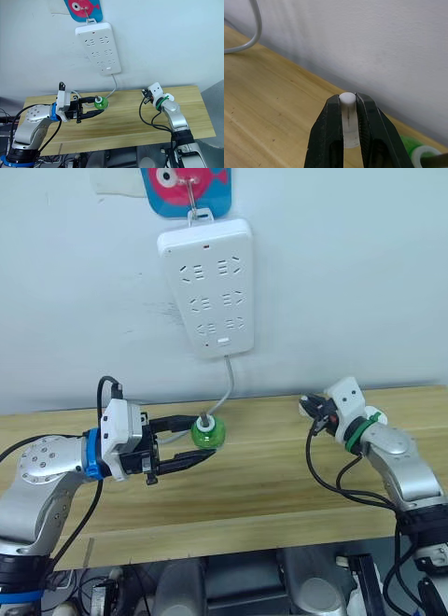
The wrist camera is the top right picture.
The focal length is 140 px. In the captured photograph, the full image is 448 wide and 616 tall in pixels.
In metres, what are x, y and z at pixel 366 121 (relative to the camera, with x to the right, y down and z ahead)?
(0.015, 0.019, 0.067)

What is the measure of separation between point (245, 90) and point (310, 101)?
0.079m

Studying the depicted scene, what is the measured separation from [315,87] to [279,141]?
0.073 metres

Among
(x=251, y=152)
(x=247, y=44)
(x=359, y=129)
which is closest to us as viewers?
(x=359, y=129)

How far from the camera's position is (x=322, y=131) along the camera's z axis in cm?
6.2

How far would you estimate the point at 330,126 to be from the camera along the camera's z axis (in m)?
0.063

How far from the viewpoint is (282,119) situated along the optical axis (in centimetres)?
14.1

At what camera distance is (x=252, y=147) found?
12.3cm

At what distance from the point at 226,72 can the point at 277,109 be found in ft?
0.306

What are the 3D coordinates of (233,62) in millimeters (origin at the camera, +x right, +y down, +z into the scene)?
(-144, -30, 186)

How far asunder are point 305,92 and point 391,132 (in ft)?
0.401

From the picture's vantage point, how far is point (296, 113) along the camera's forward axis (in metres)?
0.147

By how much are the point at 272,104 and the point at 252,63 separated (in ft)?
0.259

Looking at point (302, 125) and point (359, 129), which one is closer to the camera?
point (359, 129)

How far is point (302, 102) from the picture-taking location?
157mm

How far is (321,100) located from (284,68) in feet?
0.239

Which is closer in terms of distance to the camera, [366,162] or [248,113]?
[366,162]

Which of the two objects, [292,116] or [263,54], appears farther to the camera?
[263,54]

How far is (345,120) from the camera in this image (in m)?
0.099

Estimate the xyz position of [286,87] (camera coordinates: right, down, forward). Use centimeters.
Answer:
(-6.1, 0.5, 16.7)

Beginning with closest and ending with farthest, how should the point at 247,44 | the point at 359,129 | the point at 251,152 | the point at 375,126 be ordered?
1. the point at 375,126
2. the point at 359,129
3. the point at 251,152
4. the point at 247,44

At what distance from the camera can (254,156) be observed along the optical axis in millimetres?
118

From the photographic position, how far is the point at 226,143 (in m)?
0.123
